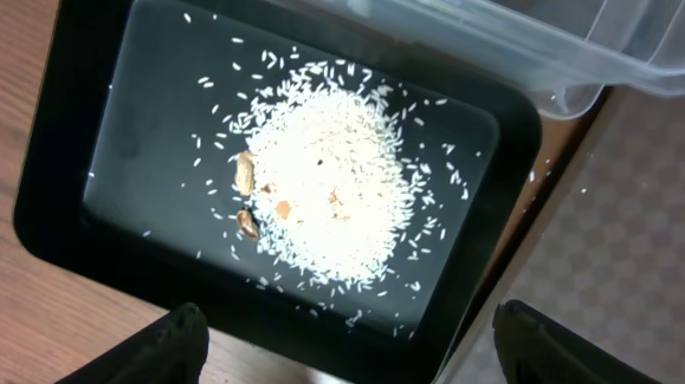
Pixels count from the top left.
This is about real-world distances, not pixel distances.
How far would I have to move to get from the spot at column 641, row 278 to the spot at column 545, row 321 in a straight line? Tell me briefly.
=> I'd say 22.3 cm.
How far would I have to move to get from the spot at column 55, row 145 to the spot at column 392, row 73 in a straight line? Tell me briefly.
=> I'd say 21.5 cm.
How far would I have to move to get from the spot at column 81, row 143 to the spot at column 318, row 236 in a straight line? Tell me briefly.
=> I'd say 17.0 cm.
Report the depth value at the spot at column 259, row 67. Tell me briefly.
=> Depth: 24.3 cm.
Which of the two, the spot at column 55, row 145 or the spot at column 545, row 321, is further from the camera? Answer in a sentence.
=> The spot at column 55, row 145 is the more distant one.
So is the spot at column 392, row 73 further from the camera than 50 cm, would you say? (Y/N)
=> N.
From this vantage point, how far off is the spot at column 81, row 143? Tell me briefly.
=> The spot at column 81, row 143 sits about 25.5 cm away.
